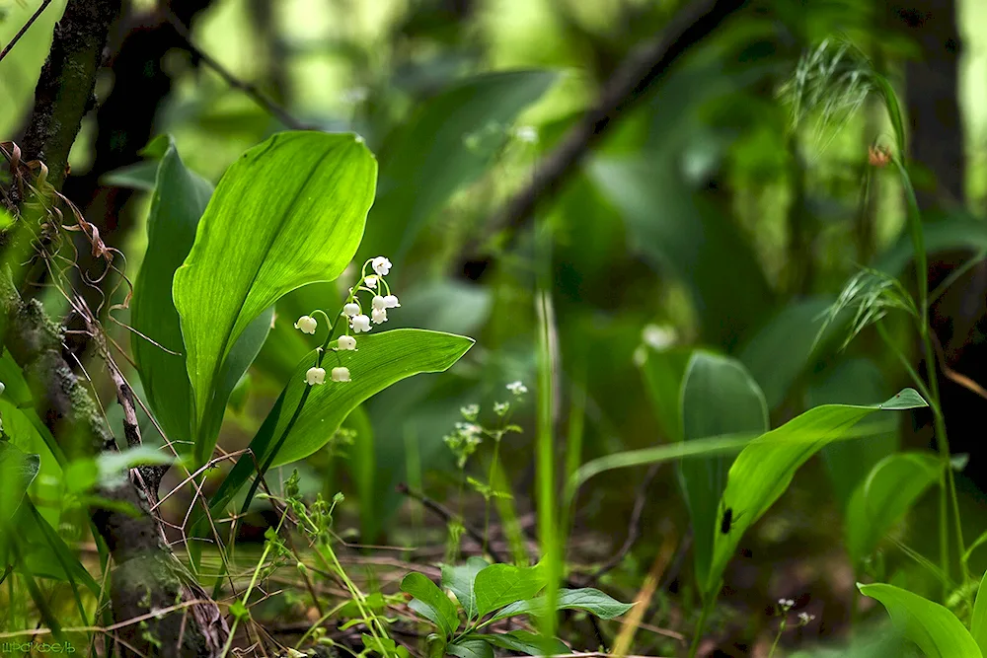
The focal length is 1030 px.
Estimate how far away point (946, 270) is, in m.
0.744
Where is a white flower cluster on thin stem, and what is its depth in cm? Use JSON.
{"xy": [352, 319], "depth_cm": 43.5}
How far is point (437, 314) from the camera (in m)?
0.816
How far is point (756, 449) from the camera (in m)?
0.478
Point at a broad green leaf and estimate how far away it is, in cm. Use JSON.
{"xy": [269, 242], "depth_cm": 44.4}
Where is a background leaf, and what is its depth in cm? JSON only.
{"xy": [706, 418], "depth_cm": 57.6}
